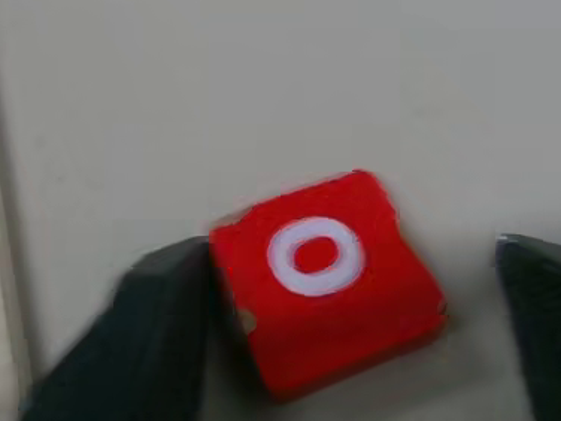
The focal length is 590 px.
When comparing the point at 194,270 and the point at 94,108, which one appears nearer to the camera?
the point at 194,270

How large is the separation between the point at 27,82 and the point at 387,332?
3.55 inches

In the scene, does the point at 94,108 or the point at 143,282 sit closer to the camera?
the point at 143,282

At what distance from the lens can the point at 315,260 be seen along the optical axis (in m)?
0.093

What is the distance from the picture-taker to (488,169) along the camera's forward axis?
4.28 inches

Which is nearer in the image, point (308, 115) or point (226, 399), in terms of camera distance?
point (226, 399)

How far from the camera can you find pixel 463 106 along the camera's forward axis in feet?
0.382

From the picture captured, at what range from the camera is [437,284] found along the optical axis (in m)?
0.099

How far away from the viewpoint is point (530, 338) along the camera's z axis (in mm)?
88

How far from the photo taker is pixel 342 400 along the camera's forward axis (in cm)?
9.0

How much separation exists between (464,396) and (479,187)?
3.8cm

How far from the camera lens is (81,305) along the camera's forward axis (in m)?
0.099

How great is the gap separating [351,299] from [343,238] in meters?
0.010

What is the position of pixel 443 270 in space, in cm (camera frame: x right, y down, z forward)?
(2.8, 1.0, 10.0)

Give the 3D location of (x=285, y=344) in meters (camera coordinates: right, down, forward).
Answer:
(0.001, 0.020, 0.087)

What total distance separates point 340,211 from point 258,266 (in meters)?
0.017

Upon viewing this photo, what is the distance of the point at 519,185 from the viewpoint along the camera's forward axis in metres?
0.106

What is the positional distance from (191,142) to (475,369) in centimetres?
6.6

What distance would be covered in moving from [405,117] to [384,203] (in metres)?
0.026

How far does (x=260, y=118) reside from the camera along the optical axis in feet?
0.387

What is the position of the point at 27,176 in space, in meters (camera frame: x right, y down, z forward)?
(-0.048, -0.006, 0.112)
